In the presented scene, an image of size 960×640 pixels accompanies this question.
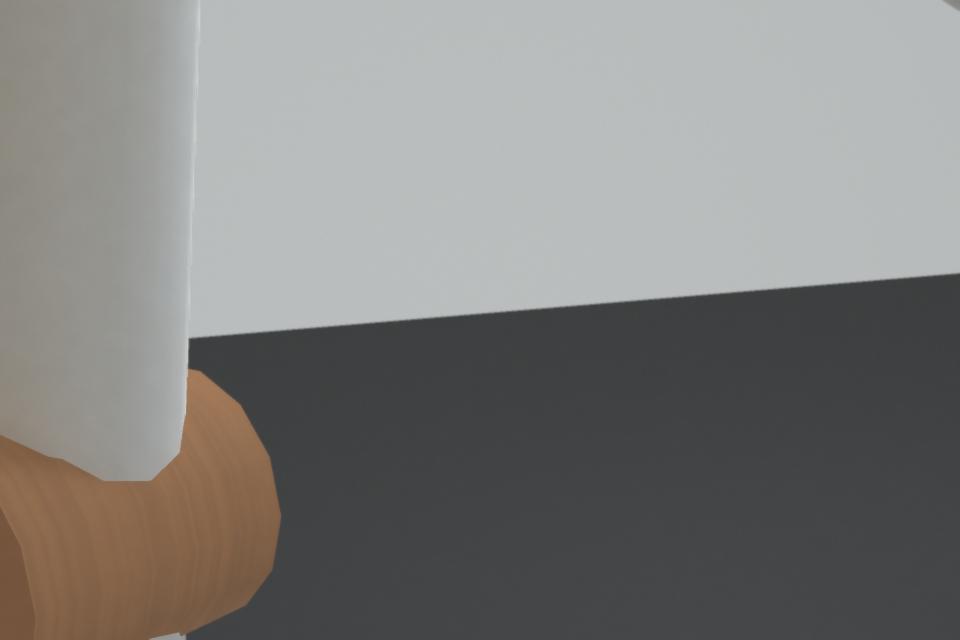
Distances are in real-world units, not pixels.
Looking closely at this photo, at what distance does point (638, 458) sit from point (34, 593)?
328.6cm

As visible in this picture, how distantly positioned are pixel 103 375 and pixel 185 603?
0.075 m

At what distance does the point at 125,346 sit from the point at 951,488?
3.299 metres

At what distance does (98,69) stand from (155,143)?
2.4 cm

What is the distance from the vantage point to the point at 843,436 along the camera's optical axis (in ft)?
12.450

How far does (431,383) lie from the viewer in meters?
4.290

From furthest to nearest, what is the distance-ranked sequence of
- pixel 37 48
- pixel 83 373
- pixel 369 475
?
pixel 369 475 → pixel 83 373 → pixel 37 48

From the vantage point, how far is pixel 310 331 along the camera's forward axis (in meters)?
5.003

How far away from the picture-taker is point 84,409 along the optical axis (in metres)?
0.354

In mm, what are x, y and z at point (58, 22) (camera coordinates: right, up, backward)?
(-102, 72, -326)

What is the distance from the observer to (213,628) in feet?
8.223

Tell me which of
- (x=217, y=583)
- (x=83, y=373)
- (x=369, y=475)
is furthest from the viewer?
(x=369, y=475)

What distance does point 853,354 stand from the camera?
15.716 ft

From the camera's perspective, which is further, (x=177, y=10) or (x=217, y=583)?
(x=217, y=583)

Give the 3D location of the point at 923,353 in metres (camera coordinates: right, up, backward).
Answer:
(1.596, -0.121, -4.825)

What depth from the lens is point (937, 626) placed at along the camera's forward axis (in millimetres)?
2570

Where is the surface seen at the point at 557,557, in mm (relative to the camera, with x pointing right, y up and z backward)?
(166, -510, -2877)

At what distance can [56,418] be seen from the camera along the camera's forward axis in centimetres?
35.2

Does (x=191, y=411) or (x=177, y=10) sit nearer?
(x=177, y=10)

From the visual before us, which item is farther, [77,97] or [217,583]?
[217,583]

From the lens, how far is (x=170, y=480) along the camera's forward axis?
0.376m

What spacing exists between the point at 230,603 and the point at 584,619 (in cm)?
223.5

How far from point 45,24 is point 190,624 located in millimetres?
179
